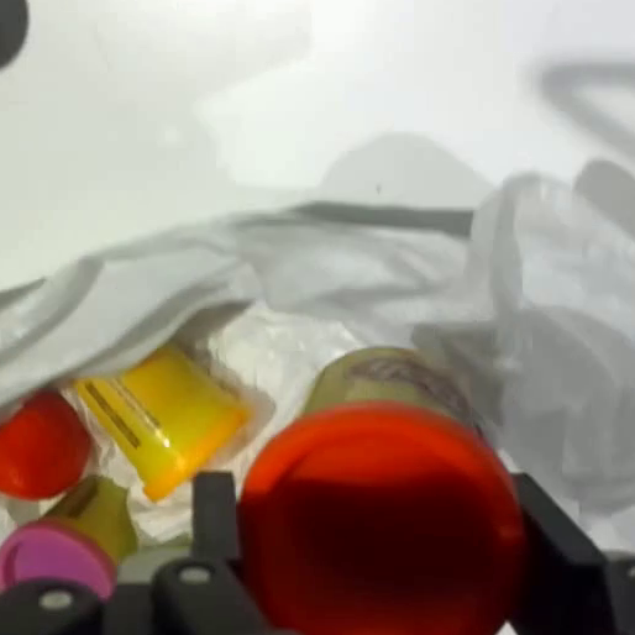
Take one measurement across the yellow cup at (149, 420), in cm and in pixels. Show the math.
Real size ≈ 4.1 cm
Edge pixels: (116, 443), (211, 379)
Size in pixels = √((211 - 116)² + (443 - 379)²) = 115 px
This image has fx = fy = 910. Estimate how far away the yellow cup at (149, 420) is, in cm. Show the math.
Distance = focal length × real size / size in pixels = 910 × 4.1 / 115 = 32.4 cm
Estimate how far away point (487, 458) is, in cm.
15.0
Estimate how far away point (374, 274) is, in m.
0.236
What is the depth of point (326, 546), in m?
0.159
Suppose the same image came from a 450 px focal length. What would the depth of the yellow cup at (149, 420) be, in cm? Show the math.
Distance = focal length × real size / size in pixels = 450 × 4.1 / 115 = 16.0 cm
